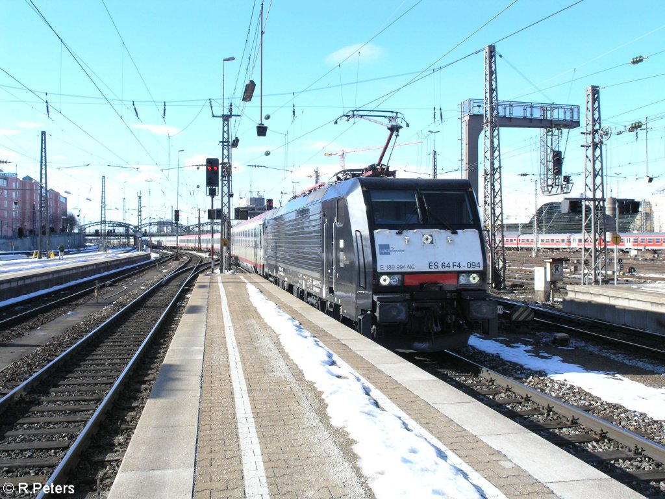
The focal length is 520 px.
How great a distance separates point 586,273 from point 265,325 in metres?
15.5

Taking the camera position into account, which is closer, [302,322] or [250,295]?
[302,322]

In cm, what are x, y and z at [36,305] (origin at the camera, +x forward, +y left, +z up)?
(1817, 1043, -198)

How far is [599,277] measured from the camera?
1933 centimetres

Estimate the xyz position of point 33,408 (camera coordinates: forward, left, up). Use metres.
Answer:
(6.46, 3.74, -1.98)

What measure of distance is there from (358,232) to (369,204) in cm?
52

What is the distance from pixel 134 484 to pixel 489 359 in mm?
7374

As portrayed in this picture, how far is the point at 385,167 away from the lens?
11.4m

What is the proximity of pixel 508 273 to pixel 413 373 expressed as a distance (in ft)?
88.4

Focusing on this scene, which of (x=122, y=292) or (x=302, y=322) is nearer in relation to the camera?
(x=302, y=322)

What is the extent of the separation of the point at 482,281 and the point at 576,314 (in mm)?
8242

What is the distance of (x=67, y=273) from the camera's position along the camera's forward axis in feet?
89.0

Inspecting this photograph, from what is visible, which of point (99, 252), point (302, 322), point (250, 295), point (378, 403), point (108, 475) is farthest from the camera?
point (99, 252)

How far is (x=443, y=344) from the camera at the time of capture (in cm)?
902

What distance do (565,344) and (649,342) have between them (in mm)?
1894

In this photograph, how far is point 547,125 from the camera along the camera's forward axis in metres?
26.9

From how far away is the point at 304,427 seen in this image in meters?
4.99

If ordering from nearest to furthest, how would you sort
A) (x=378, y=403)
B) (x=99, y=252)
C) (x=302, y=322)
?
(x=378, y=403) → (x=302, y=322) → (x=99, y=252)

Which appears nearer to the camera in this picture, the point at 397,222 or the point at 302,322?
the point at 397,222

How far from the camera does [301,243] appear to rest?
1453 cm

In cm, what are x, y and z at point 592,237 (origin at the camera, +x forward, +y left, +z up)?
(1922, -968, 45)

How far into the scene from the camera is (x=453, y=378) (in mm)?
8219

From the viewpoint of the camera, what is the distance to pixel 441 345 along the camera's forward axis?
355 inches
